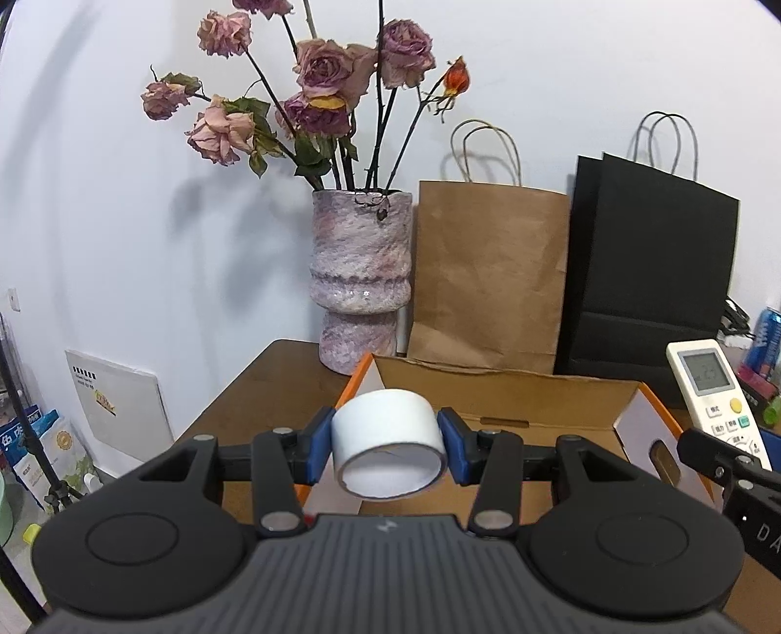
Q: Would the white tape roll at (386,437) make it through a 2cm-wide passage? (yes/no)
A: no
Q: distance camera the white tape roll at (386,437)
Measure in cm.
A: 11.5
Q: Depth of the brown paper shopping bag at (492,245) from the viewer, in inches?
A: 17.6
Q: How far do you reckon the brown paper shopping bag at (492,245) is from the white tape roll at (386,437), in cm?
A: 38.5
